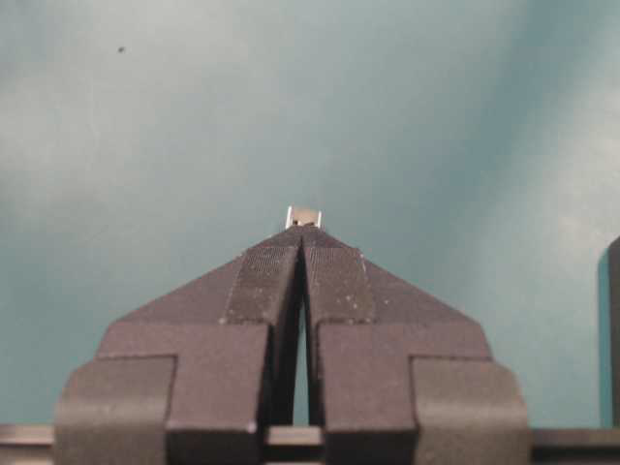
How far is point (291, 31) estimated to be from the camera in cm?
29.1

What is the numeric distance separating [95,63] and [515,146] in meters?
0.18

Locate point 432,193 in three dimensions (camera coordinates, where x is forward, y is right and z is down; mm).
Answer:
(245, 49, -18)

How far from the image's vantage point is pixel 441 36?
0.978ft

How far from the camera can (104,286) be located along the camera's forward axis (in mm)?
210

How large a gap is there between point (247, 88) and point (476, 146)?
0.10m

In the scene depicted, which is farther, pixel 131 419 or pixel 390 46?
pixel 390 46

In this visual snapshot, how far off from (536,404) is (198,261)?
0.12 metres

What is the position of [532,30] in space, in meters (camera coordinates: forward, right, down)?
(0.306, 0.110, -0.102)

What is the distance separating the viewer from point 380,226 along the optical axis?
233mm

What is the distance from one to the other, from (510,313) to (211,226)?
110mm

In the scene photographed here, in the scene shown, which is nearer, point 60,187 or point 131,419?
point 131,419

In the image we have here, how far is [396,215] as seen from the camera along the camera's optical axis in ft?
0.78

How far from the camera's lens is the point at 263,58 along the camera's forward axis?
0.915 ft

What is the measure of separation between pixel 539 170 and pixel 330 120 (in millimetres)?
88

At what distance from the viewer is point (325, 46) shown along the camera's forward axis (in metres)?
0.29

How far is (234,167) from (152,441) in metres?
0.18

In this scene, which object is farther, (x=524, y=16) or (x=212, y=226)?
(x=524, y=16)

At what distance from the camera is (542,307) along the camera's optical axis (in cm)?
22.4

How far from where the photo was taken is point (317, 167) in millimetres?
245

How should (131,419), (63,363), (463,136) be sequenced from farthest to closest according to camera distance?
(463,136) > (63,363) > (131,419)

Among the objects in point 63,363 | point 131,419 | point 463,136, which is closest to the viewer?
point 131,419

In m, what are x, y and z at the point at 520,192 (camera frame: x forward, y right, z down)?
(0.252, 0.086, -0.019)
